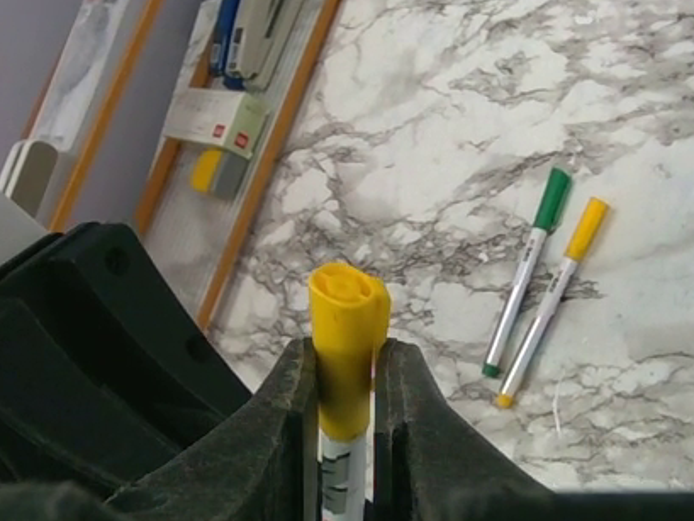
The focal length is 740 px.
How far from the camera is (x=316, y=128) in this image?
66.2cm

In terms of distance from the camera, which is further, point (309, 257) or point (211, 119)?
point (211, 119)

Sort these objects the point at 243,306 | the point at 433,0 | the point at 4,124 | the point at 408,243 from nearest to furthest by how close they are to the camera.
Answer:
the point at 408,243
the point at 433,0
the point at 243,306
the point at 4,124

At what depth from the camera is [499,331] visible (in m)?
0.462

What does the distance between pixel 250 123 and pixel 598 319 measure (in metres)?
0.390

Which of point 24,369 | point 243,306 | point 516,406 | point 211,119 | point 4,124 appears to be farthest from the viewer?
point 4,124

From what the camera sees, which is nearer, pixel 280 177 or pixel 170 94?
pixel 280 177

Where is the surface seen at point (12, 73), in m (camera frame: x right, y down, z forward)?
(-0.339, -0.190, 0.767)

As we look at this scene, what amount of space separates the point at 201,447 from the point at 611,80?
1.475 ft

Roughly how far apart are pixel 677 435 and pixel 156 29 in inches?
26.22

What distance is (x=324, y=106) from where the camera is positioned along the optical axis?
66.4 centimetres

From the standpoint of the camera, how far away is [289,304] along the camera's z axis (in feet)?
2.014

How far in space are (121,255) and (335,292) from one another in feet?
0.313

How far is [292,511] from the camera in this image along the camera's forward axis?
89mm

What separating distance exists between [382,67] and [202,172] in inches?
8.02

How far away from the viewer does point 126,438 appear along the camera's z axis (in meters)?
0.184

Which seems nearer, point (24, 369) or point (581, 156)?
point (24, 369)

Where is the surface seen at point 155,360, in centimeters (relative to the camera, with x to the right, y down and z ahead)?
(-5.0, 2.6, 19.7)

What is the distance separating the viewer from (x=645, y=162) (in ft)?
1.444

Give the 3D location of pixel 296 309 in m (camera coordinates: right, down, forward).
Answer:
(-0.041, 0.040, 0.608)

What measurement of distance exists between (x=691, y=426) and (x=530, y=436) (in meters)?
0.095

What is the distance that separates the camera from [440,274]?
0.520 metres

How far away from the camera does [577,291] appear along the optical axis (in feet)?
1.460
